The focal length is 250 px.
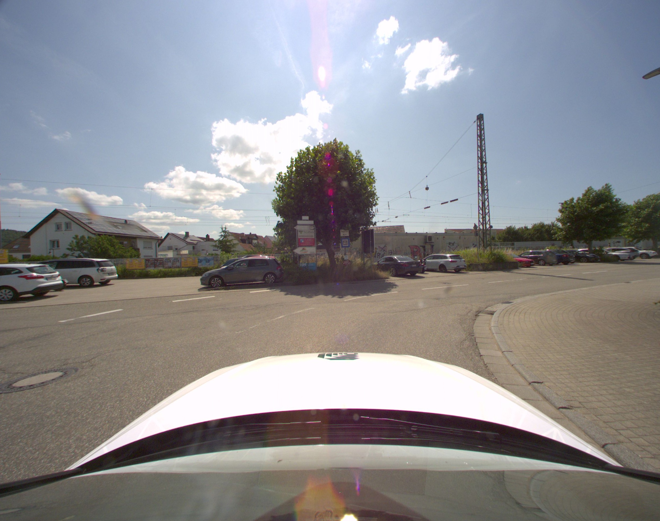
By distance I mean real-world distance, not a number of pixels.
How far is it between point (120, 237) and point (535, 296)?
55110mm

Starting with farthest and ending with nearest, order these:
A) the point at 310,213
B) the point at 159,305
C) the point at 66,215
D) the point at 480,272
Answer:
the point at 66,215
the point at 480,272
the point at 310,213
the point at 159,305

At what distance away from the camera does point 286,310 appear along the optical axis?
741cm

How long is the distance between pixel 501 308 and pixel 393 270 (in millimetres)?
10019

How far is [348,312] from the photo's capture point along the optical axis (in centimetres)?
685

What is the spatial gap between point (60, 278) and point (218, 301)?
8.52 m

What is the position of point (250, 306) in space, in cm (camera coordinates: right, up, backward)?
(-281, -156, -821)

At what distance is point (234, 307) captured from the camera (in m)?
8.04

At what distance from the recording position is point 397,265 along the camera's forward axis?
1651 centimetres

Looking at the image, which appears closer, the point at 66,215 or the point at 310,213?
the point at 310,213

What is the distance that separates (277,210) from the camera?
16041mm

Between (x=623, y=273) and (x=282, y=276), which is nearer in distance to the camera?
(x=282, y=276)

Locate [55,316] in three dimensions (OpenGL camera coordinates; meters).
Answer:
(-8.32, -1.70, -7.36)

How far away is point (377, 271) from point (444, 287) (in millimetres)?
4813

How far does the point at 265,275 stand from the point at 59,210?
47539mm

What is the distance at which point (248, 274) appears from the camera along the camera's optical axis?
12759 mm

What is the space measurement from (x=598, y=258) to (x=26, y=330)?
1604 inches

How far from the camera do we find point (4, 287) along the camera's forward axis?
32.0 ft

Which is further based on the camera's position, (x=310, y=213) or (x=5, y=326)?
(x=310, y=213)

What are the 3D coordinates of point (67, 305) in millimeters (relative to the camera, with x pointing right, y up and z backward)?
(-9705, -1675, -8986)

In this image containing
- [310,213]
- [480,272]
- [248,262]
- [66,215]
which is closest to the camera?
[248,262]

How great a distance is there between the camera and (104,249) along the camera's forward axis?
34.2 meters

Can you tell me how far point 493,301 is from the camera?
8.17 meters
